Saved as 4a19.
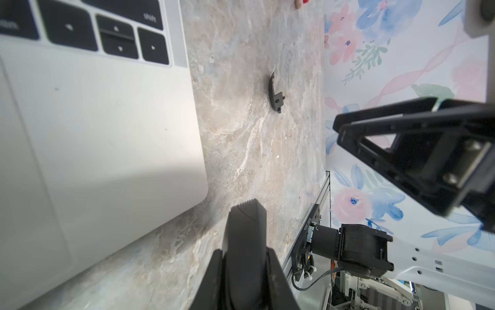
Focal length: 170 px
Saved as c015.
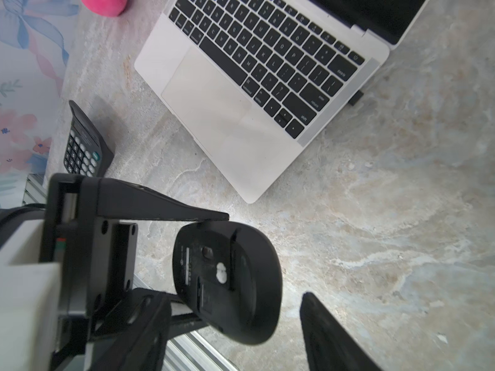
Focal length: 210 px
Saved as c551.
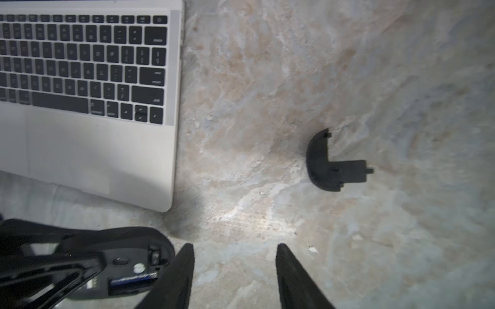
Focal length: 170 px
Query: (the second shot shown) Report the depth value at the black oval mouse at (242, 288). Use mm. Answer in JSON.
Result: {"answer_mm": 102}
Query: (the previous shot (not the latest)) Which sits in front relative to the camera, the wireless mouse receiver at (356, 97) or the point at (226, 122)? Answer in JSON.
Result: {"answer": "wireless mouse receiver at (356, 97)"}
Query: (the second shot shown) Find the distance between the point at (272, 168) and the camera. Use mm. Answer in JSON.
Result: {"answer_mm": 260}
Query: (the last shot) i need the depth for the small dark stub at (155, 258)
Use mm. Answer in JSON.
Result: {"answer_mm": 162}
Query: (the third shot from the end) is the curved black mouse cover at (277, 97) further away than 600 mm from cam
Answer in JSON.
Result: {"answer": false}
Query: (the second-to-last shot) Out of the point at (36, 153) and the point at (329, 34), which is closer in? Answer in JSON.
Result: {"answer": "point at (329, 34)"}
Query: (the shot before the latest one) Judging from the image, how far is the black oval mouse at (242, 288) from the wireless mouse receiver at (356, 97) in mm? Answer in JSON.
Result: {"answer_mm": 222}
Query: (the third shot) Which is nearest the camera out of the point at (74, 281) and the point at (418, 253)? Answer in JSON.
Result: {"answer": "point at (74, 281)"}
